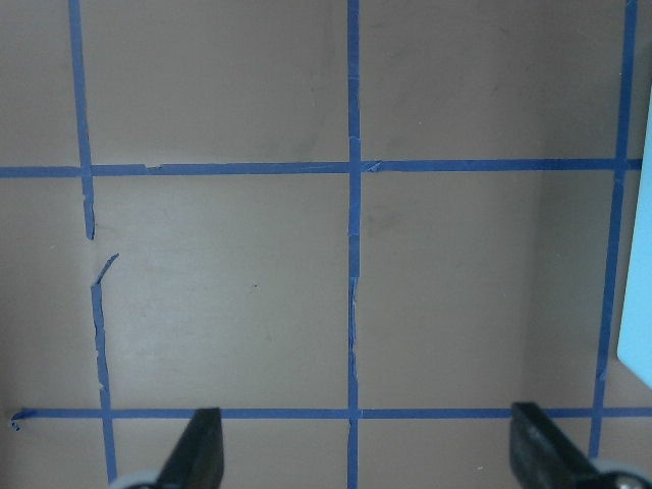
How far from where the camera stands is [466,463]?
1.552 ft

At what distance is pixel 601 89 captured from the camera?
41.1 centimetres

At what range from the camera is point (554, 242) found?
1.427 feet

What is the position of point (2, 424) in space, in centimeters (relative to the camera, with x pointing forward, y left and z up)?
(47.7, 33.7, -18.7)

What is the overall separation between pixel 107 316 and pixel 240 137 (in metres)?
0.217

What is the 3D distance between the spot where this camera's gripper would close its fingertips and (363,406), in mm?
324

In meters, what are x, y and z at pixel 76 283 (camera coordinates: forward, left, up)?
(0.450, 0.244, -0.041)

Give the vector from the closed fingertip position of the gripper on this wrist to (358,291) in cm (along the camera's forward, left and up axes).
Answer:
(28.7, -1.4, 1.2)

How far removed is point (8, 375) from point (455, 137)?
1.614 ft

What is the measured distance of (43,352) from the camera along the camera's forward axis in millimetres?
463

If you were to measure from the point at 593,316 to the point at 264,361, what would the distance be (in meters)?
0.318

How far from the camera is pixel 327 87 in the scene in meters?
0.416

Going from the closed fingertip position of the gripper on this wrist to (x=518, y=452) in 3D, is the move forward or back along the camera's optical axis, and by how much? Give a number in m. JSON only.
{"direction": "back", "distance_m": 0.020}

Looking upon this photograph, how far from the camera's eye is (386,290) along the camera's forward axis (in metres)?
0.446

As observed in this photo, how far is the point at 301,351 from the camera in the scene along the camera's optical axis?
45.7 cm

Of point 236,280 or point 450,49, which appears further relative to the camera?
point 236,280

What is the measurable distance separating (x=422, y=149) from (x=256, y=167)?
15.1 centimetres

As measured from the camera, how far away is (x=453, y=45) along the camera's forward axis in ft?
1.339

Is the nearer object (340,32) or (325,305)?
(340,32)

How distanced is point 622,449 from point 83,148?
59.6cm

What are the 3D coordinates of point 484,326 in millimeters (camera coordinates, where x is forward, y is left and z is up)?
(449, -145, -81)

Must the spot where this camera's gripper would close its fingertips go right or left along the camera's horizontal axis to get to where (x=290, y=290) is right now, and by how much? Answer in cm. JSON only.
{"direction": "left", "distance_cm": 5.0}

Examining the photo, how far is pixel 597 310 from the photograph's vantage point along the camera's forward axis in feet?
1.458

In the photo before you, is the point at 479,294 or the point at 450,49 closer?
the point at 450,49

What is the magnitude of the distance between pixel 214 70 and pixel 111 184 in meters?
0.141
